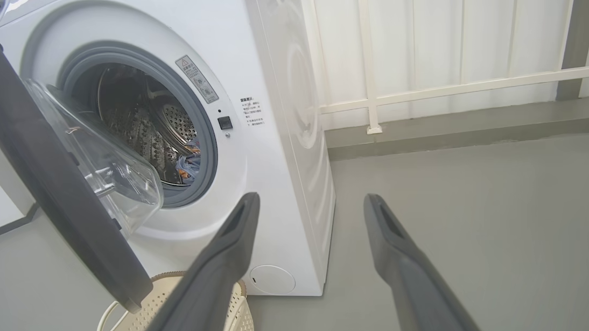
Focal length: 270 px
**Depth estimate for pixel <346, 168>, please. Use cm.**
around 125.6 cm

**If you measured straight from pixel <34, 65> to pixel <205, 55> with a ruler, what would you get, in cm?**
around 37.0 cm

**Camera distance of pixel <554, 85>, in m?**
around 1.228 m

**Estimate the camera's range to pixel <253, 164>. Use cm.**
around 48.9 cm

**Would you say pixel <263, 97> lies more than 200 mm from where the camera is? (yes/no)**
yes

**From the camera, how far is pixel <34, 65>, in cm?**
around 50.5 cm

